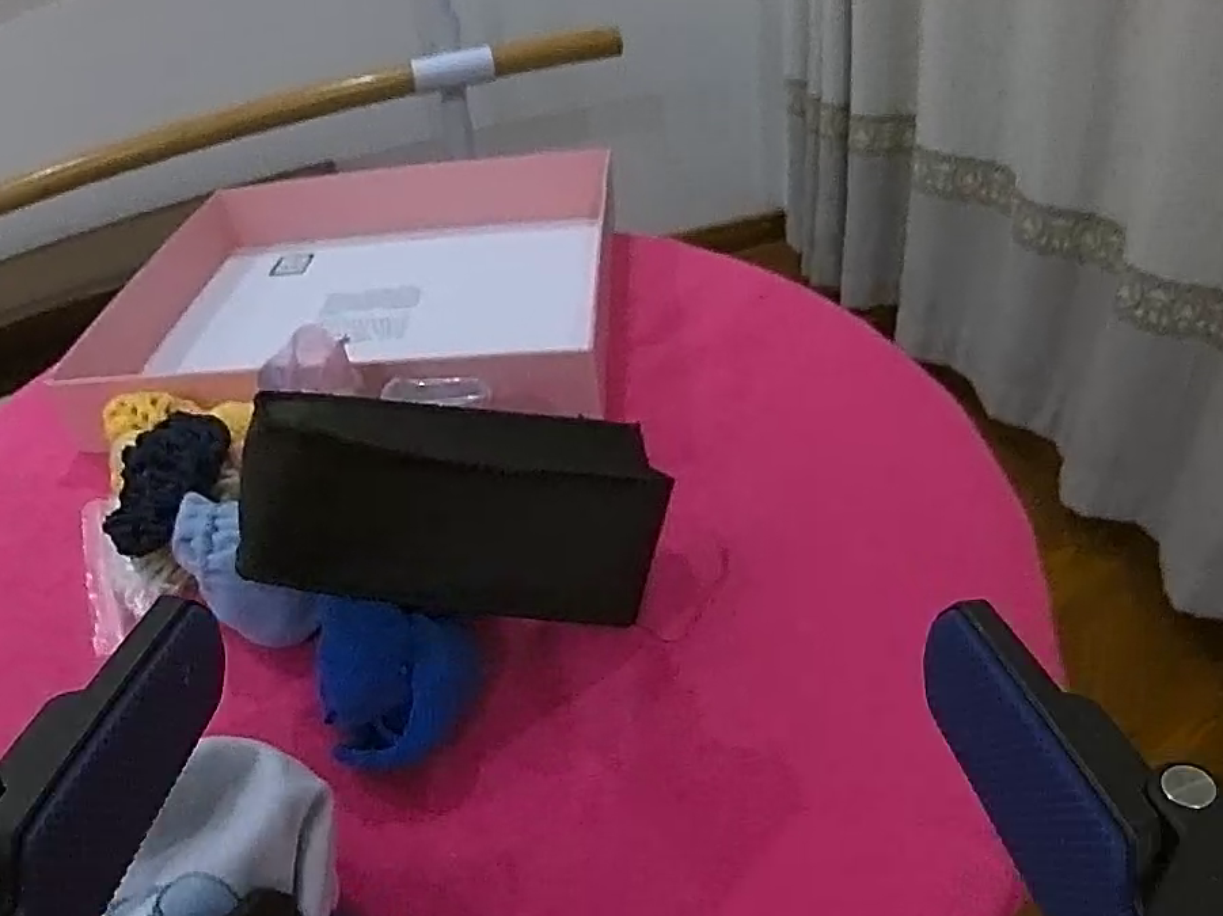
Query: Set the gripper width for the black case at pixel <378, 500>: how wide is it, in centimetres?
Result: 6.5 cm
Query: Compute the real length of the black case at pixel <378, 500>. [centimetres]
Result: 13.1 cm
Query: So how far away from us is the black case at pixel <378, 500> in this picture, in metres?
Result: 0.240 m
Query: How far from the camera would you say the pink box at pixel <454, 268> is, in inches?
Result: 20.1 in
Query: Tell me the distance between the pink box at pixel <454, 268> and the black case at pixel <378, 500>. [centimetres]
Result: 28.9 cm
